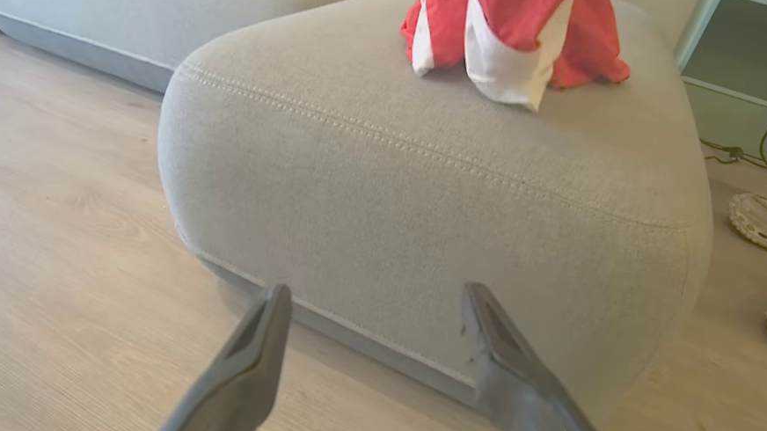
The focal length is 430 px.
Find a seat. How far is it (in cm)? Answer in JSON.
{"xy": [400, 178], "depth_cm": 37.5}
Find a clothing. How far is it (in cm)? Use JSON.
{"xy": [523, 20], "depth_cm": 31.4}
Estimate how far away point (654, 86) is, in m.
0.478
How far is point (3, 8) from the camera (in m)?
1.126
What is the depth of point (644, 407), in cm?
60.7
